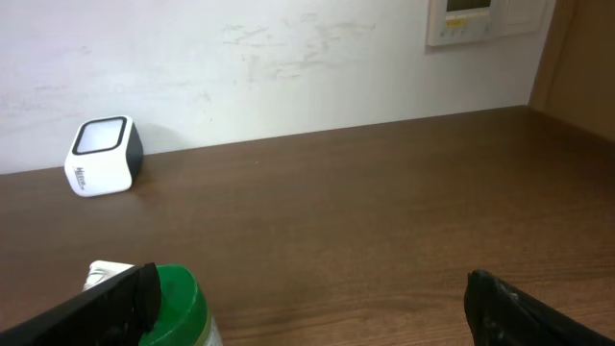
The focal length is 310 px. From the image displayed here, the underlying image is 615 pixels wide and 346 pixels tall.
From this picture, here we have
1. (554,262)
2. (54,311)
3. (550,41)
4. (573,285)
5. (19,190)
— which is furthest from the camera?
(550,41)

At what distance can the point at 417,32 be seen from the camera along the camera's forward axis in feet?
1.867

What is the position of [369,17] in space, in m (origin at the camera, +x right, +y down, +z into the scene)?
(0.114, -0.271, 0.546)

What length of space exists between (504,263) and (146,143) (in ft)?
1.985

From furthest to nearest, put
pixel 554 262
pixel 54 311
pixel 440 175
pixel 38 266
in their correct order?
pixel 440 175 → pixel 38 266 → pixel 554 262 → pixel 54 311

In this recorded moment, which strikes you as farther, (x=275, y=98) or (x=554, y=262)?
(x=275, y=98)

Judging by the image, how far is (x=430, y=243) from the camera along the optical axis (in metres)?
0.341

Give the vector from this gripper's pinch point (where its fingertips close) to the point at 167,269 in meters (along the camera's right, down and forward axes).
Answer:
(-0.097, 0.035, 0.125)

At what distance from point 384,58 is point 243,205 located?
1.248 ft

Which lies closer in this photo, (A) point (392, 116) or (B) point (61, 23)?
(B) point (61, 23)

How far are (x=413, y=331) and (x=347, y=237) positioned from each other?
0.125m

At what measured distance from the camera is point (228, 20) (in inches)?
20.42

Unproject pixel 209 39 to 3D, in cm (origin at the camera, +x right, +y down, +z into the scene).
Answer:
(-16.2, -22.5, 53.0)

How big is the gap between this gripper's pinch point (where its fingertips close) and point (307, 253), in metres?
0.257

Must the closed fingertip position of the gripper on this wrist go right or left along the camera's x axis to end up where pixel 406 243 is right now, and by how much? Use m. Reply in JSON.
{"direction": "right", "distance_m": 0.113}

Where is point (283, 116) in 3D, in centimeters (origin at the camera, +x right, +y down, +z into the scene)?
(-4.1, -10.8, 61.4)

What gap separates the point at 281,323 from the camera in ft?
0.896

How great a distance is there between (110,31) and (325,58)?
36.0 centimetres

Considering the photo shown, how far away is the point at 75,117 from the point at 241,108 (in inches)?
11.84

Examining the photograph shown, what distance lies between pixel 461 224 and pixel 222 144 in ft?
1.487

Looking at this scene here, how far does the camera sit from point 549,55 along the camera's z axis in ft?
2.004

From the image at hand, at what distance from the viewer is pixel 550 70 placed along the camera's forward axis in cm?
61.6

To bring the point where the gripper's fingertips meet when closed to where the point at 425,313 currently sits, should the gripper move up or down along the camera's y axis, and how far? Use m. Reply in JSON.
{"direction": "down", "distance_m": 0.088}

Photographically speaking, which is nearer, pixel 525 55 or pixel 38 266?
pixel 38 266

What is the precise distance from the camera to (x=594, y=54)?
20.98 inches

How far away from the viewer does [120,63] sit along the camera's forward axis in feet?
1.736

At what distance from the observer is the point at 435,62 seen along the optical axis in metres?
0.601
